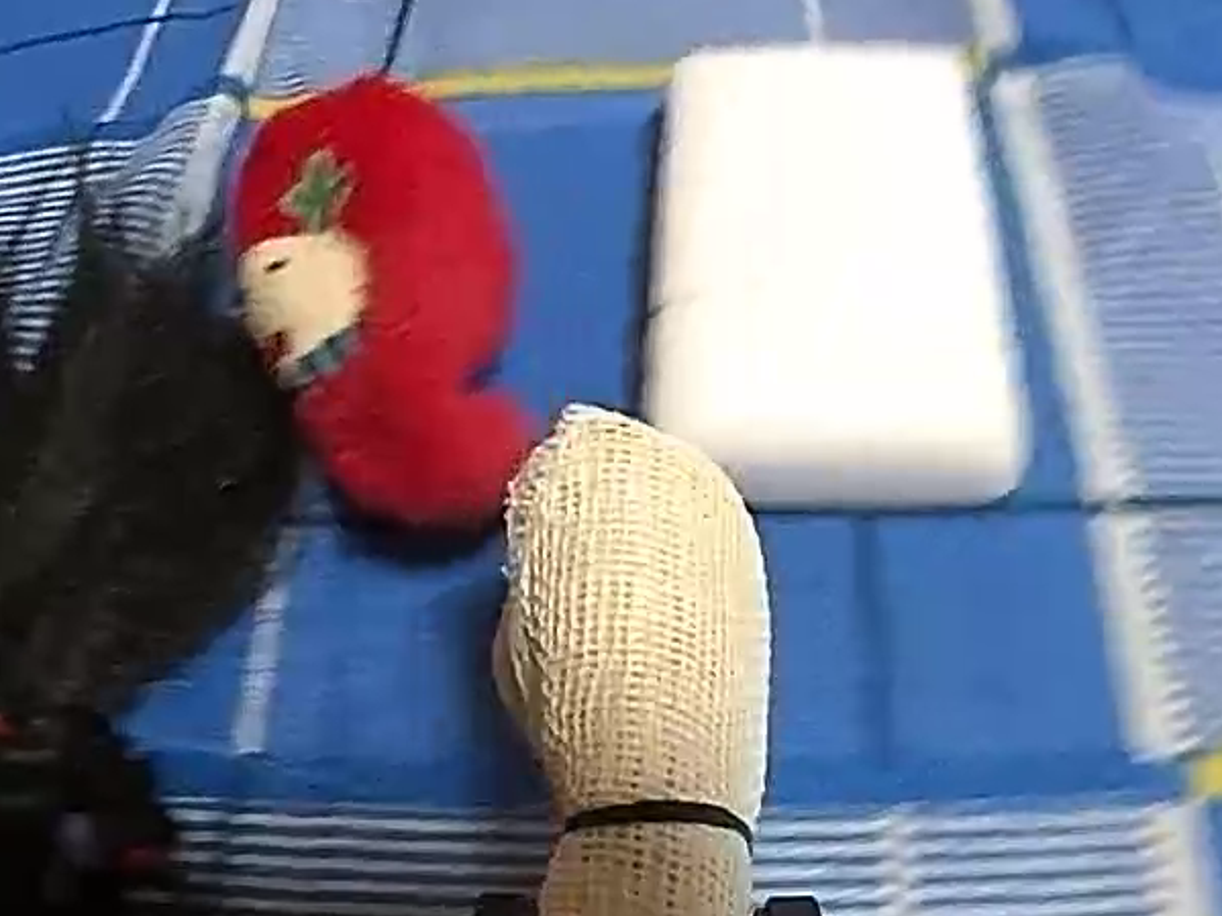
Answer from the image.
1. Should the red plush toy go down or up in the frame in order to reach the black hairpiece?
down
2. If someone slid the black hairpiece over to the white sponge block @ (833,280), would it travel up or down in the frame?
up
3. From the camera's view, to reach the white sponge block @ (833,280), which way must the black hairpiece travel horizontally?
right
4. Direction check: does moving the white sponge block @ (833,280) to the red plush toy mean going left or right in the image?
left
